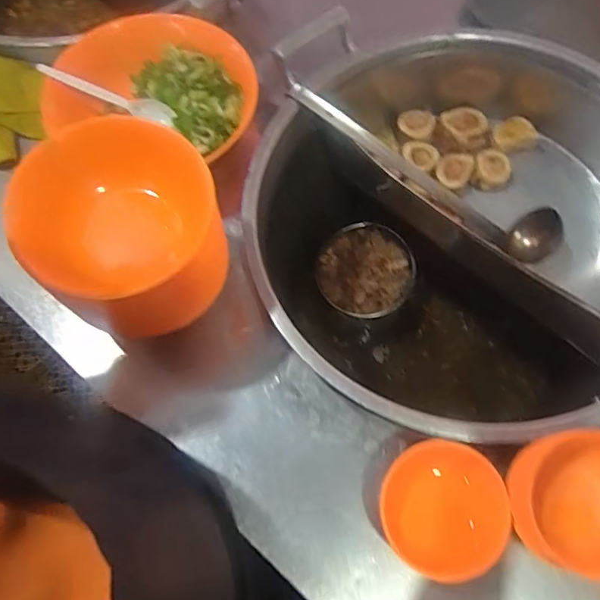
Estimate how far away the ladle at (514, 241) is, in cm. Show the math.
Opposite edges: (296, 100), (563, 234)
Physical span across the line of sight ≈ 34.3 cm
Apparent span = √((563 - 296)² + (234 - 100)²) = 299 px
Focal length ≈ 520 px
Depth = focal length · physical span / apparent span = 520 · 34.3 / 299 = 59.7 cm
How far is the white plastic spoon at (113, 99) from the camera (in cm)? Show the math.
Opposite edges: (38, 71), (176, 115)
Physical span across the line of sight ≈ 15.9 cm
Apparent span = √((176 - 38)² + (115 - 71)²) = 145 px
Depth = focal length · physical span / apparent span = 520 · 15.9 / 145 = 57.0 cm
